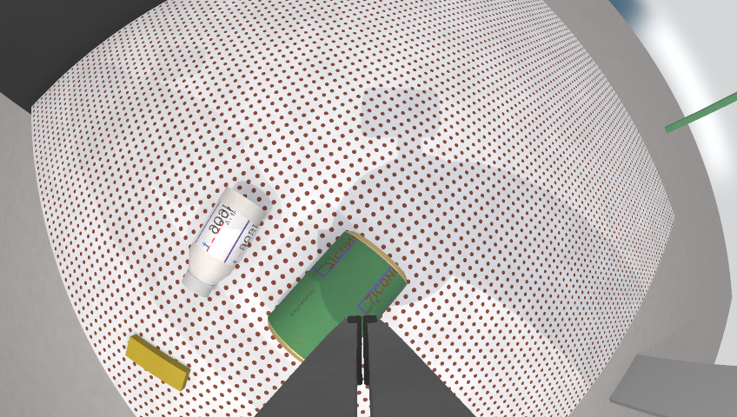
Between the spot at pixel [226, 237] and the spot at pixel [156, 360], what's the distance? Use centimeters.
16.6
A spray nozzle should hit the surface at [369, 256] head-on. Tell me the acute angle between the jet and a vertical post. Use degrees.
14
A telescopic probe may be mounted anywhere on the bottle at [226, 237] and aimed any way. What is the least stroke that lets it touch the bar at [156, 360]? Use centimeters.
9.1
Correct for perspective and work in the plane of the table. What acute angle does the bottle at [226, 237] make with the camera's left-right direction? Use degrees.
61
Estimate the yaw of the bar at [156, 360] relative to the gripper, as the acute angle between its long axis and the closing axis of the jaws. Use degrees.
24
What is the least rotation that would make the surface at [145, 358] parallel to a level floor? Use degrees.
0
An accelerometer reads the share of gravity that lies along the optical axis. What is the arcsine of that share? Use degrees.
75
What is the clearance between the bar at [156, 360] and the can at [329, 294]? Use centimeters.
11.8
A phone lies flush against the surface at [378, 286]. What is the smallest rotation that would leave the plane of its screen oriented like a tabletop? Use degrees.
18
